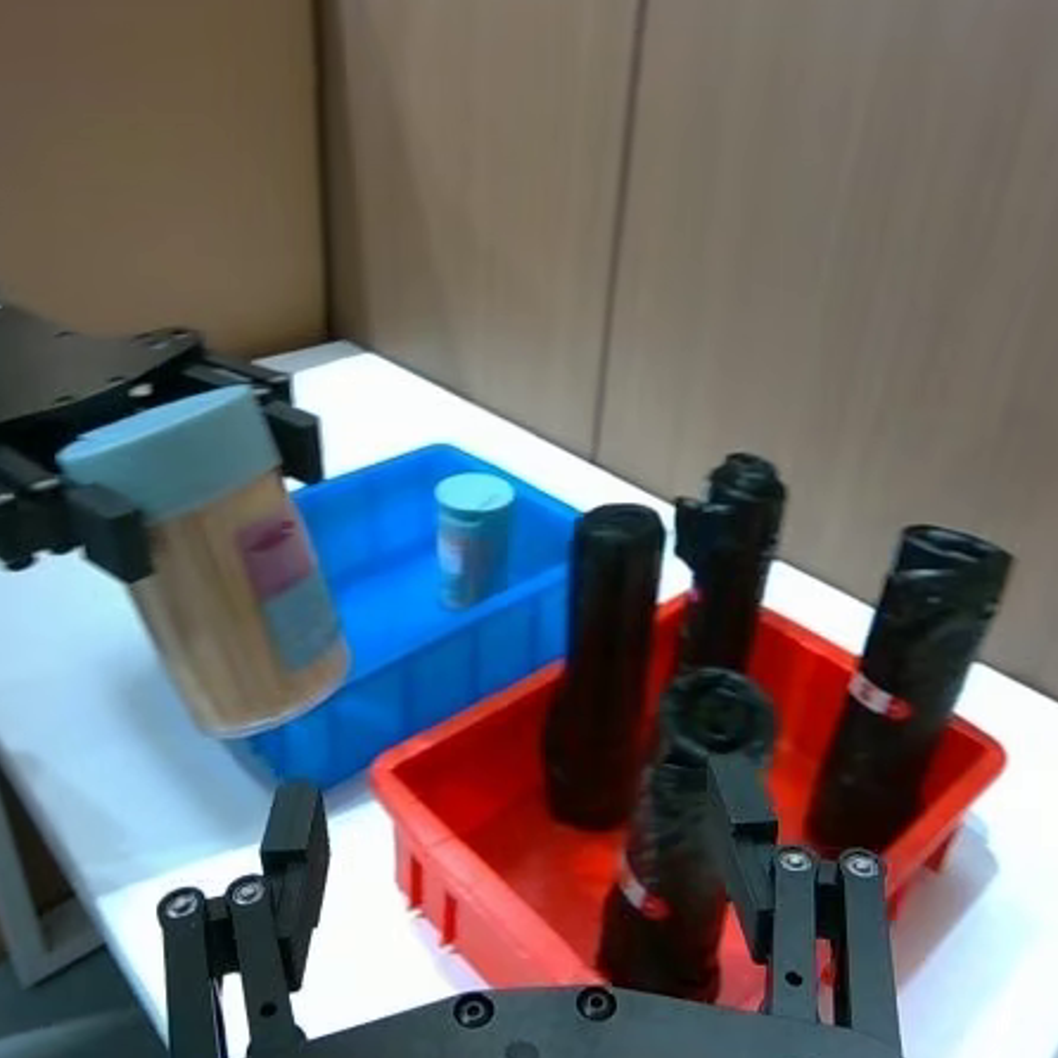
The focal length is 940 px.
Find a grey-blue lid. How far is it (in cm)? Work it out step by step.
Position in the image: (183, 454)
Opposite edges: (102, 485), (264, 424)
Size in the image = √((264 − 102)² + (485 − 424)²) = 173 px
Real size ≈ 4.0 cm
Distance from the camera = focal length × real size ÷ size in the image = 940 × 4.0 ÷ 173 = 21.7 cm
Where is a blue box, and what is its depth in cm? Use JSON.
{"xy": [428, 658], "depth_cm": 47.9}
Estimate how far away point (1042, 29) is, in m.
0.467
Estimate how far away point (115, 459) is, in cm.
21.2
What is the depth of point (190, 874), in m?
0.424
